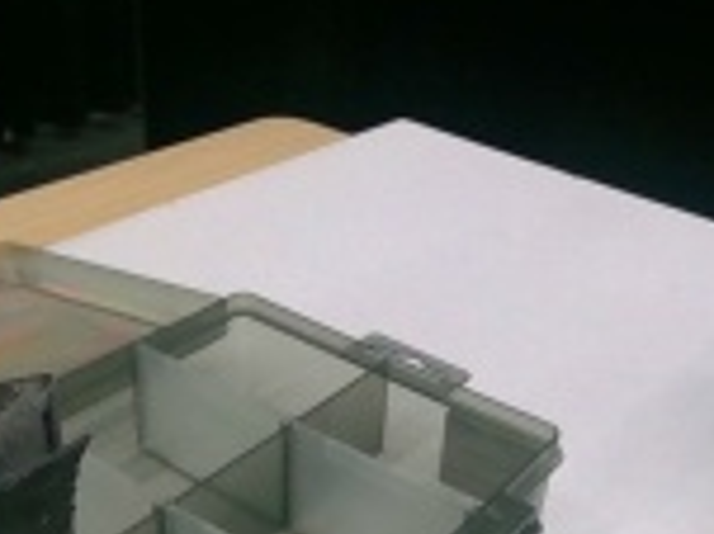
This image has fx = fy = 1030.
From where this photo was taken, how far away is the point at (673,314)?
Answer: approximately 45.9 centimeters
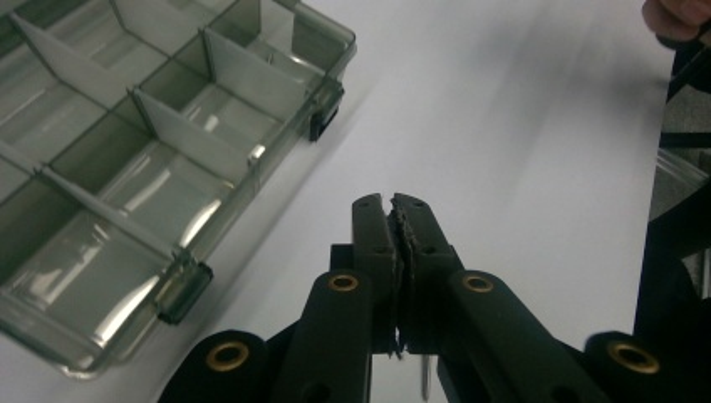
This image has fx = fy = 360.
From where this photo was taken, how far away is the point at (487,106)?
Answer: approximately 26.2 centimeters
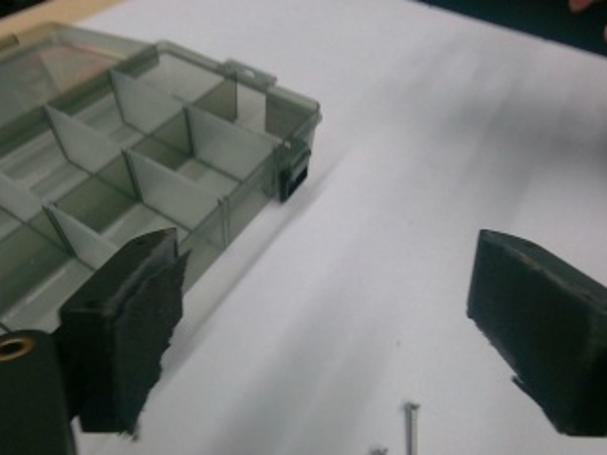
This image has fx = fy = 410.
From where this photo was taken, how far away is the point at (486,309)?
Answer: approximately 9.4 centimeters
